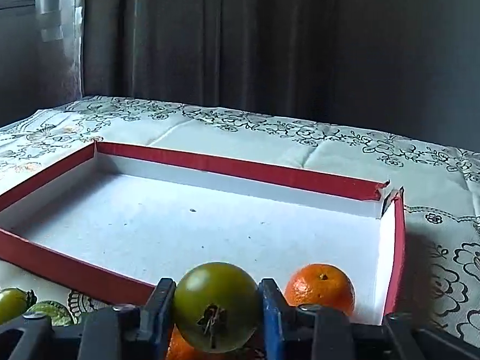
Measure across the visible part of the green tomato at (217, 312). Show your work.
Actual span ~ 2.9 cm
Edges: (217, 262), (217, 354)
Apparent span = 354 - 262 = 92 px
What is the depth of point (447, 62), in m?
0.999
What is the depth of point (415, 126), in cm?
113.2
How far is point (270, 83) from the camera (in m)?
1.202
